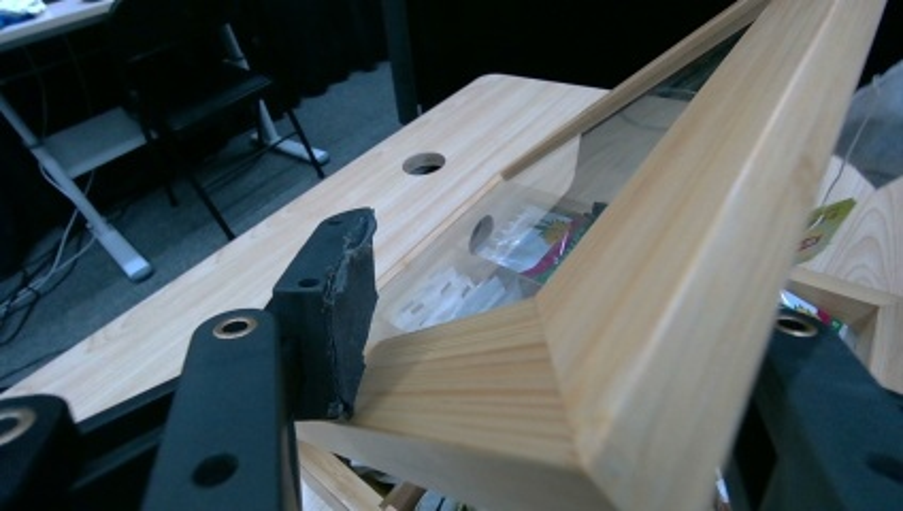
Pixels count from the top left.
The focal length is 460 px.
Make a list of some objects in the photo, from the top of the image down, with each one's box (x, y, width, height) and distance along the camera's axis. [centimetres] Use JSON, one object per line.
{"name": "white desk", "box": [0, 0, 307, 281], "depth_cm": 154.4}
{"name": "black folding chair", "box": [109, 0, 215, 238], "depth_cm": 173.2}

